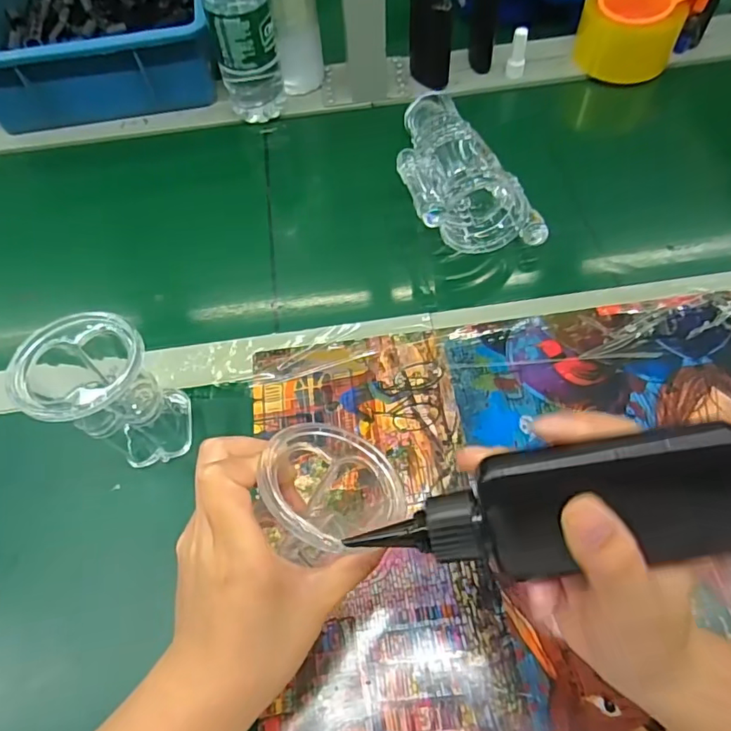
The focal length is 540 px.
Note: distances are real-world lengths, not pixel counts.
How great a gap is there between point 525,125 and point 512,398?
448mm

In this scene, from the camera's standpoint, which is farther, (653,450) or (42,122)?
(42,122)

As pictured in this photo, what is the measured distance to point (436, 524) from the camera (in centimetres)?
20.1

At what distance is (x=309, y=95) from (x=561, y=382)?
1.456ft

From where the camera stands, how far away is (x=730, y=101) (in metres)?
0.730

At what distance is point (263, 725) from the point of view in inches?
12.27

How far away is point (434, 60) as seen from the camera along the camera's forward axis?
0.600 m

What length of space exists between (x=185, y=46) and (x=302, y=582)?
56.1 cm

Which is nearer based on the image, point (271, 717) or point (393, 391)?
point (271, 717)

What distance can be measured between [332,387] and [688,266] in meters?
0.331

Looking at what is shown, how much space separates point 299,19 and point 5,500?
1.733 feet

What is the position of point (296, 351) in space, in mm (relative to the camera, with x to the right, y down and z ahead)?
(-57, -12, 444)

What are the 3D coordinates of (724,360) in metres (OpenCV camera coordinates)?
(0.280, -0.004, 0.418)

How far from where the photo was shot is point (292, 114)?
61.0 cm

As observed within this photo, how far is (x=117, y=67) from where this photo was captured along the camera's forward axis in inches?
21.91

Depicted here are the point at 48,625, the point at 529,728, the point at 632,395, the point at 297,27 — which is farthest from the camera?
the point at 297,27

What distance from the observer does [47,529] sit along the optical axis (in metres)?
0.386

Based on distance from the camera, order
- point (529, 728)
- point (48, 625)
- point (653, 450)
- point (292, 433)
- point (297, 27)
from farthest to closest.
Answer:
point (297, 27)
point (48, 625)
point (529, 728)
point (292, 433)
point (653, 450)

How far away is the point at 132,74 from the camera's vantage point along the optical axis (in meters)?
0.568

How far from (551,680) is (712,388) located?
9.65 inches

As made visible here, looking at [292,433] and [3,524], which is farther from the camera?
[3,524]

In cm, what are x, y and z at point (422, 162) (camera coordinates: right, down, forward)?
(5.2, -18.5, 48.8)

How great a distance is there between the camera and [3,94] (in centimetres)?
56.9
